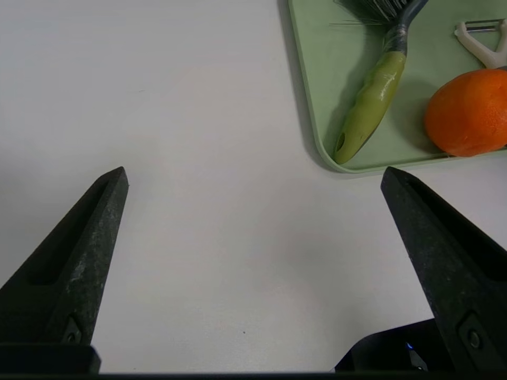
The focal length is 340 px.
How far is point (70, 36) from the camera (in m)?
0.28
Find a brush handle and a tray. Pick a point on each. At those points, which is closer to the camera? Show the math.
Brush handle: at (362, 119), depth: about 29.5 cm
Tray: at (339, 49), depth: about 33.0 cm
Depths: 29.5 < 33.0
Closer to the camera: brush handle
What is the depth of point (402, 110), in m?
0.34
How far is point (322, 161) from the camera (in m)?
0.31
